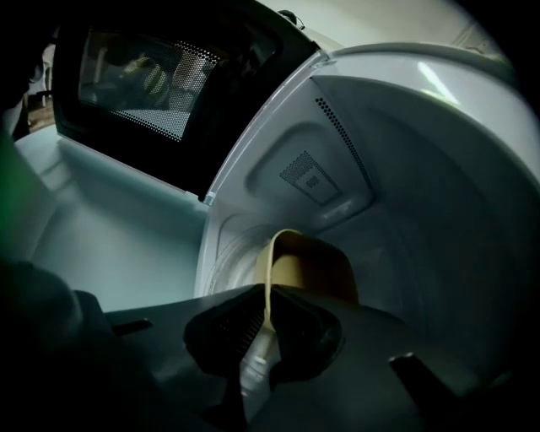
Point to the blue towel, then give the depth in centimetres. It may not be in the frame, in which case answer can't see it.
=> can't see it
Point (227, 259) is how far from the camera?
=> From where the picture was taken, point (227, 259) is about 17 centimeters away.
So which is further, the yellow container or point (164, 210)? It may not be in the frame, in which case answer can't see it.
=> Between the yellow container and point (164, 210), the greater distance from the camera belongs to point (164, 210).
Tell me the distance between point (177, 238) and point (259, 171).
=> Measured in 3D, the distance from point (177, 238) to point (259, 171) is 17 centimeters.
